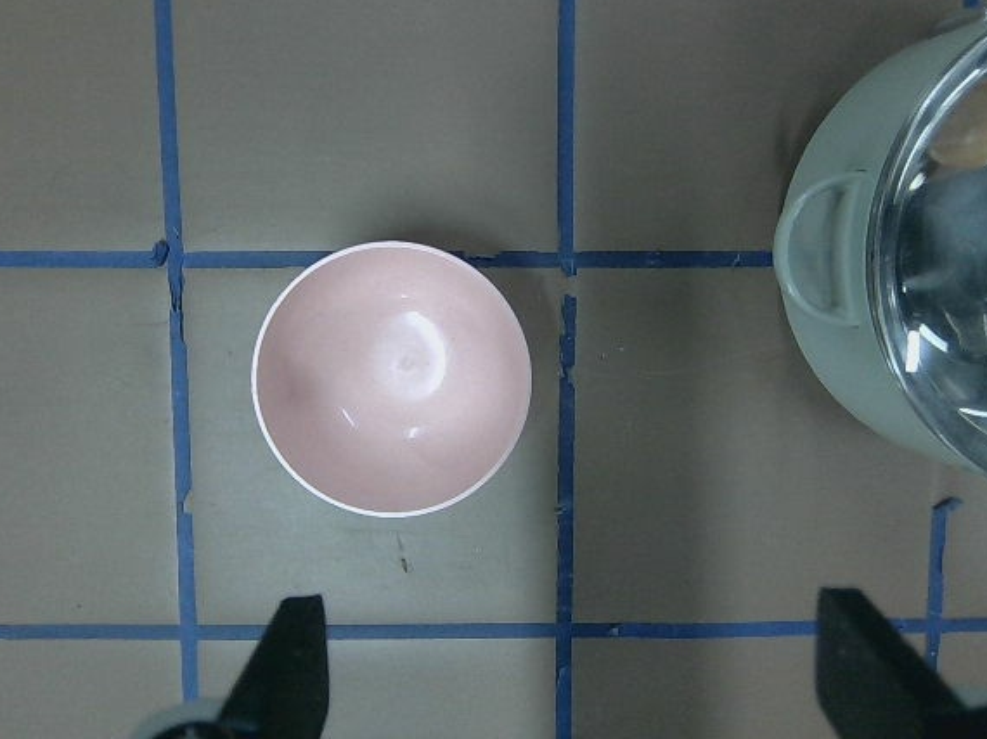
(1) How far must I push the gripper forward so the fingertips line up with the pink bowl near (x=392, y=357)? I need it in cm. A rough figure will do.
Solution: 33 centimetres
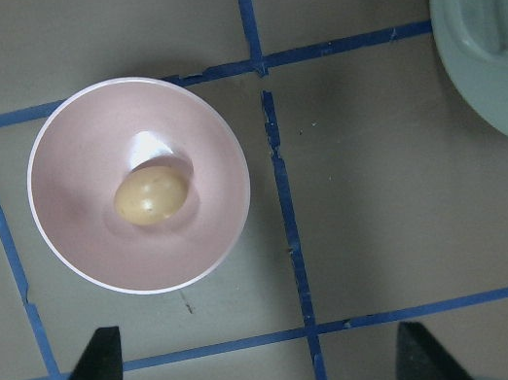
(2) How far must I push the gripper forward so the fingertips line up with the egg near (x=152, y=193)? I need it in cm. A rough figure will do.
Solution: 17 centimetres
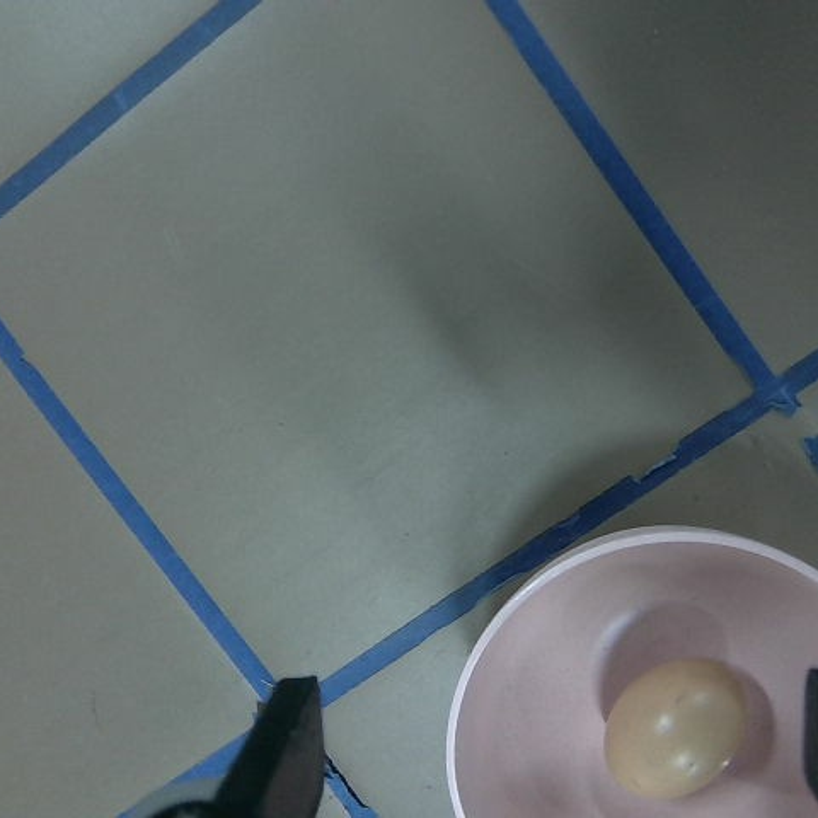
(3) How far must I push the gripper forward so the fingertips line up with the egg near (x=673, y=731)? I need it in cm. A rough figure will do.
Solution: 11 centimetres
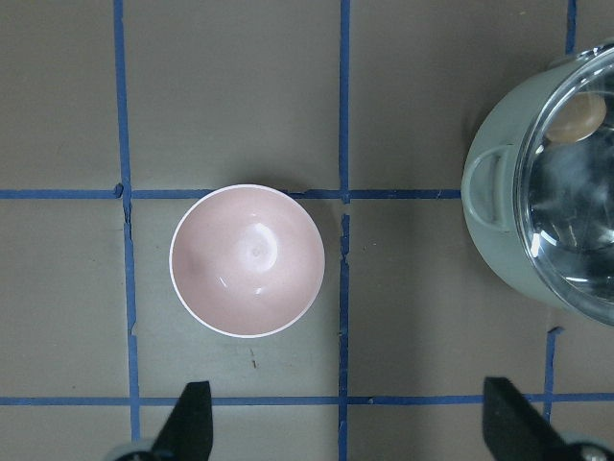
(4) How far must I push the gripper forward so the fingertips line up with the pink bowl near (x=246, y=259)? I need it in cm. A rough figure will do.
Solution: 33 centimetres
